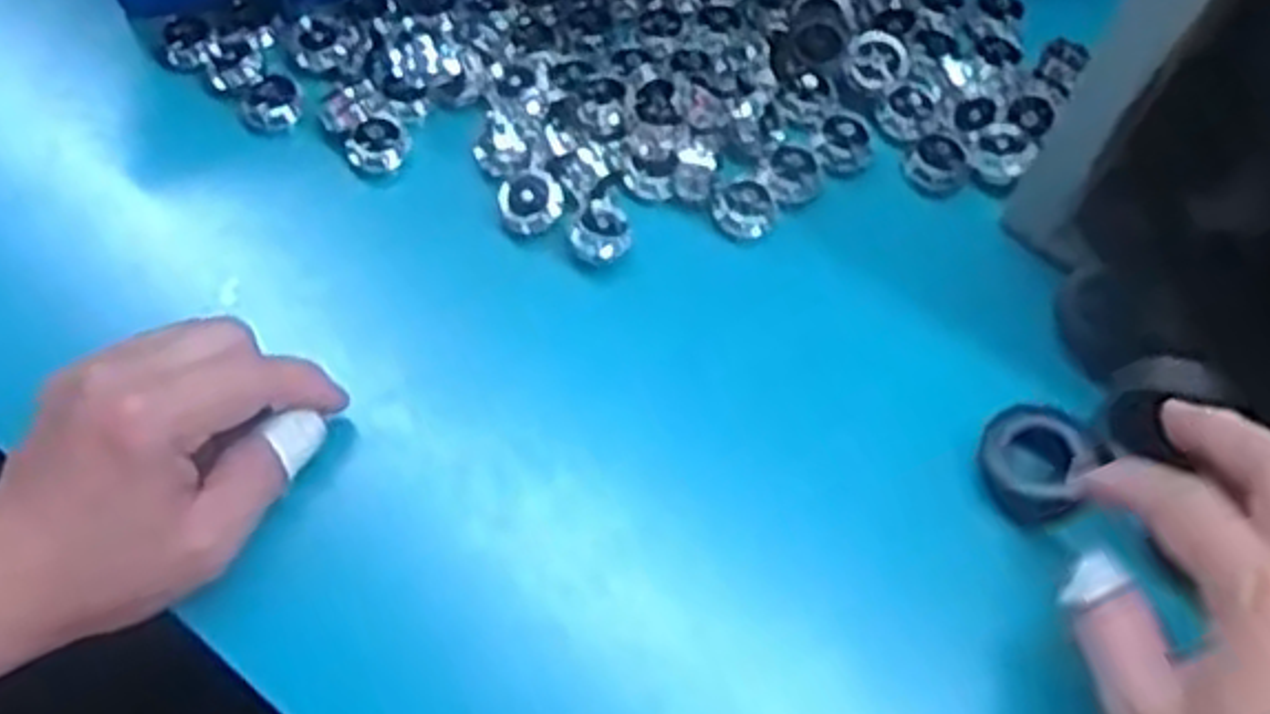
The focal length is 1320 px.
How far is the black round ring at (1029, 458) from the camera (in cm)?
46.3
